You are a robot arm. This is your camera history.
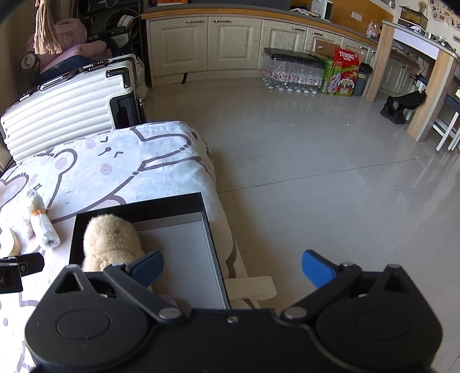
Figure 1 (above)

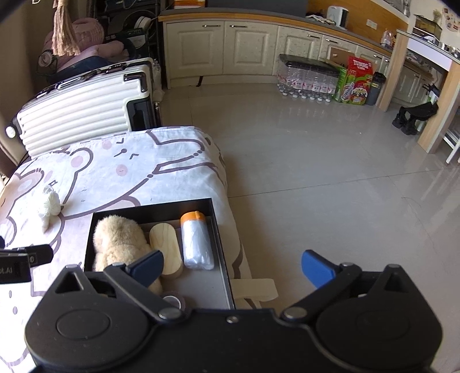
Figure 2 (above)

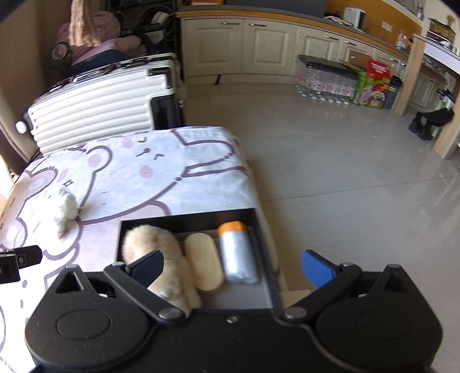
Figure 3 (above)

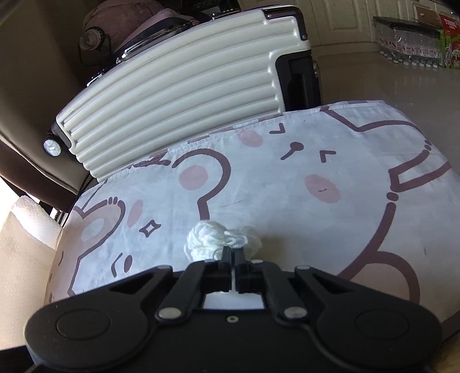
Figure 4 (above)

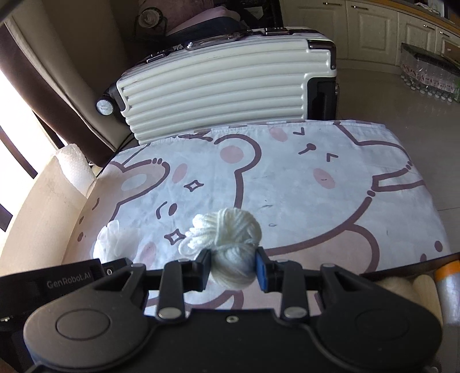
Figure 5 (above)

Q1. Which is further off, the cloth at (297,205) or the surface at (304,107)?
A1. the surface at (304,107)

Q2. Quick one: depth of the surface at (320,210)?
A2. 11 in

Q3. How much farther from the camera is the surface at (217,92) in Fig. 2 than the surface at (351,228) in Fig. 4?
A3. 40 in

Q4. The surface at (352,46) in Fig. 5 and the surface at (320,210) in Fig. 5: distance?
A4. 47 in

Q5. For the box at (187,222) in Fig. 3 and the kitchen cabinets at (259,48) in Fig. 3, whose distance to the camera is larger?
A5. the kitchen cabinets

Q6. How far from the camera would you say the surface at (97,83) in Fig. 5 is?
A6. 16 in

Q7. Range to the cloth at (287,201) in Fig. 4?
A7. 9 in

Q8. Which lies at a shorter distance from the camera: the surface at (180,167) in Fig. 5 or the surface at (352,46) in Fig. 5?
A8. the surface at (180,167) in Fig. 5

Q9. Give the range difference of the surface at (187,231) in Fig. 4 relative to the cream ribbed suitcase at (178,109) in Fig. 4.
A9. -3 in

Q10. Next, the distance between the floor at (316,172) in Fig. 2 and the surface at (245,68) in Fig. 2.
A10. 37 in

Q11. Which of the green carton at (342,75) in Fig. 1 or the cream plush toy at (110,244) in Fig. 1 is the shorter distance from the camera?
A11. the cream plush toy

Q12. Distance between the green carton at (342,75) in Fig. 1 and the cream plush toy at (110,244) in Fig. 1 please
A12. 64 in

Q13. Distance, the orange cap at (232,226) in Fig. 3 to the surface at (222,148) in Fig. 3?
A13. 10 in

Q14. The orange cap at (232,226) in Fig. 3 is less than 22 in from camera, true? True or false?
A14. true

